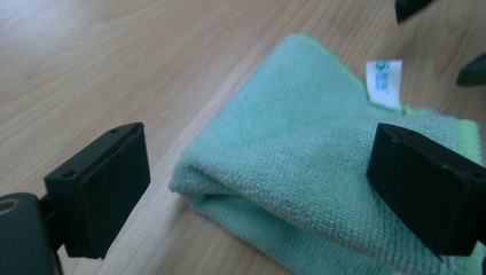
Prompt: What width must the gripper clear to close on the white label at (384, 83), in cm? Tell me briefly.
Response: The white label at (384, 83) measures 2.1 centimeters across.

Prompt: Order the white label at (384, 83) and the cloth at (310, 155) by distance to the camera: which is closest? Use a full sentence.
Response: Between the white label at (384, 83) and the cloth at (310, 155), the one closer to the camera is the cloth.

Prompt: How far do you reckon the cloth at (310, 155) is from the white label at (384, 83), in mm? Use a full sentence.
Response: Measured in 3D, the distance from the cloth at (310, 155) to the white label at (384, 83) is 105 millimeters.

